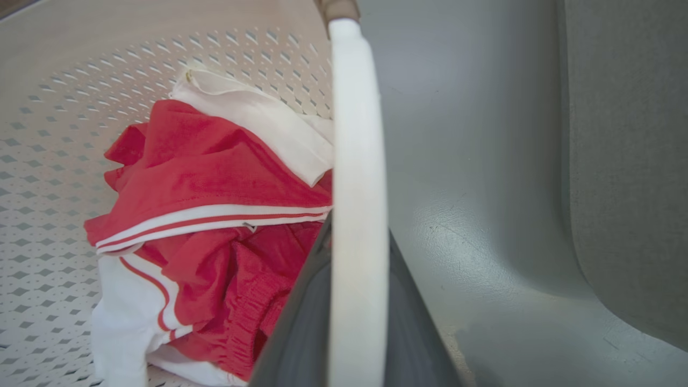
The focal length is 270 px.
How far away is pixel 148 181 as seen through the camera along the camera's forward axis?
0.15 metres

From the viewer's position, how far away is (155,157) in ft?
0.55
